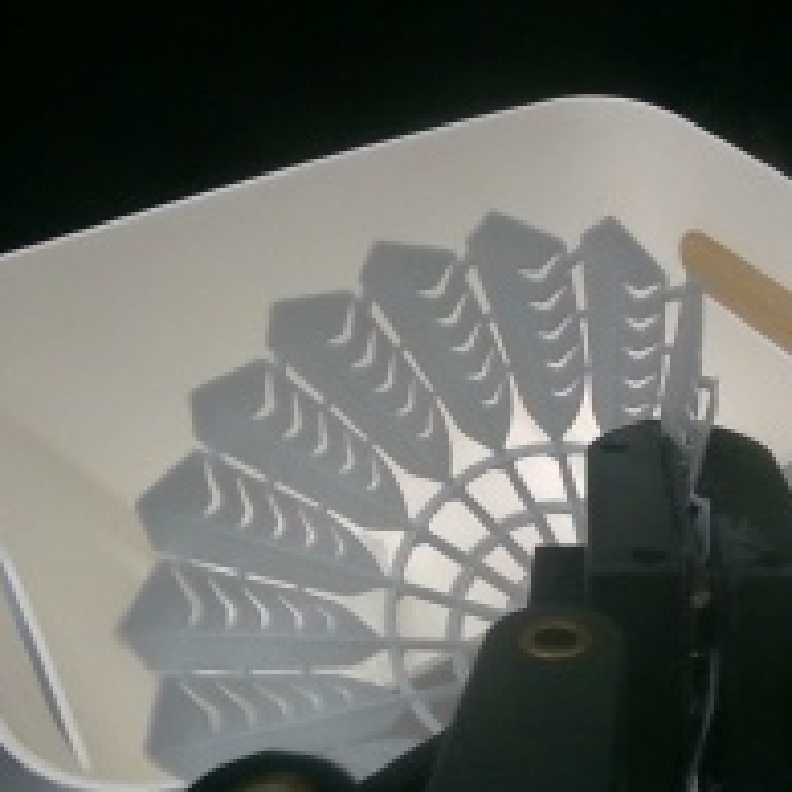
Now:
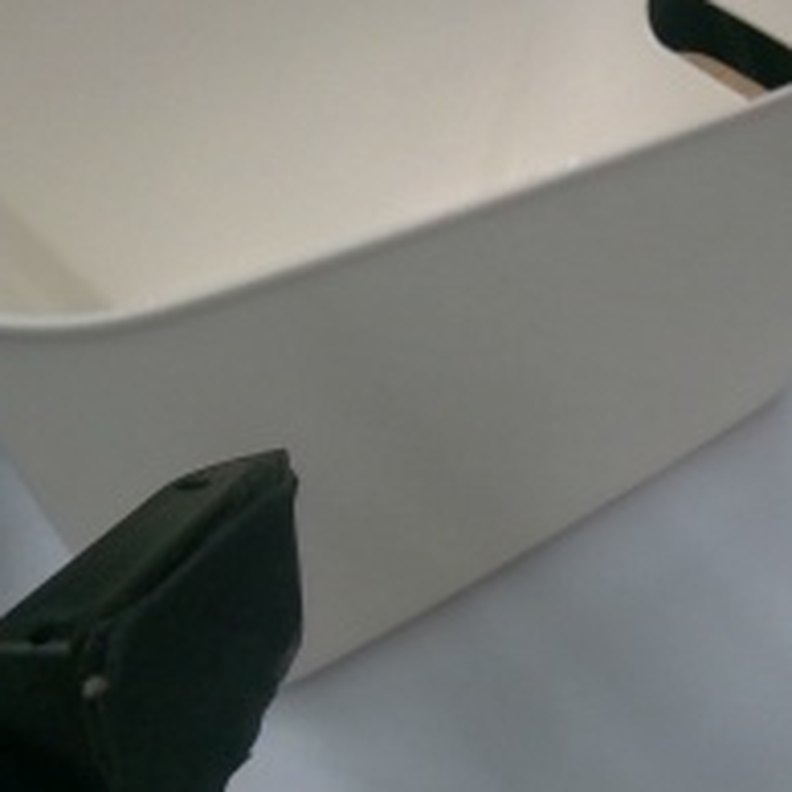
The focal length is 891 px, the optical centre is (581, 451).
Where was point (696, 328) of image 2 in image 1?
hidden
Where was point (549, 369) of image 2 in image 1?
hidden
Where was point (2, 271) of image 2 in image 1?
[85, 530]
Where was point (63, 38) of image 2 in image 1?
[147, 332]
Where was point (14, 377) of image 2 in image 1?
out of view
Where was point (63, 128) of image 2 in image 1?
[144, 402]
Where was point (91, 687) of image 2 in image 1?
on the gripper
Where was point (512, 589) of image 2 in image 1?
out of view
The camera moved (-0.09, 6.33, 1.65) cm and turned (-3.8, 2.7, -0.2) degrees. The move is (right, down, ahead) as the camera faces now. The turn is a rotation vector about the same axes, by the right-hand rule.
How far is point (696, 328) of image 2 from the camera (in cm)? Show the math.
Match in image 1: hidden, so can't triangulate
Estimated depth ≈ 24.2 cm
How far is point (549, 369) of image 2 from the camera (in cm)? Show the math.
Match in image 1: hidden, so can't triangulate
Estimated depth ≈ 20.8 cm
